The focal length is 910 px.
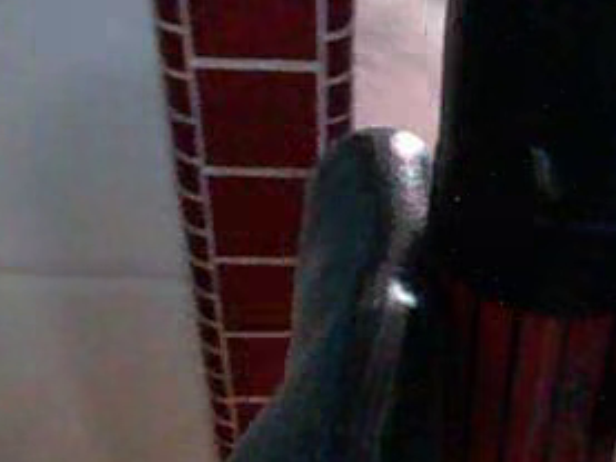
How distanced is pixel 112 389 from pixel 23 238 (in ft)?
0.331

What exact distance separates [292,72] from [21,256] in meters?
0.160

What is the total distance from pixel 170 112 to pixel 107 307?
12.0 cm

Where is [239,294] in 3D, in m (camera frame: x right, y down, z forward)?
(-0.028, 0.027, 0.405)

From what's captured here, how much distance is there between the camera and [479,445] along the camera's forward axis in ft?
0.278

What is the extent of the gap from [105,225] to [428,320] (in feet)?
1.107

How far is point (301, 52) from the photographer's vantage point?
12.76 inches

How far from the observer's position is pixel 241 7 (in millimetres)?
315

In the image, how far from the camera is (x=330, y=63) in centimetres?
32.7

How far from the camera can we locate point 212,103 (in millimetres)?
342

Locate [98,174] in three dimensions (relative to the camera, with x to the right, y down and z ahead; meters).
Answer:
(-0.081, -0.023, 0.381)

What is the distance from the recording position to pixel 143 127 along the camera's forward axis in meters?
0.363

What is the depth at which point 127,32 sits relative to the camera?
337 mm

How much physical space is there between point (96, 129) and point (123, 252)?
6.3cm

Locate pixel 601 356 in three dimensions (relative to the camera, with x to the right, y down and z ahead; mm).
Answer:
(26, 11, 77)

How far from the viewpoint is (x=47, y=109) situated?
0.363 meters

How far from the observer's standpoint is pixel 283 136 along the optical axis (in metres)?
0.348
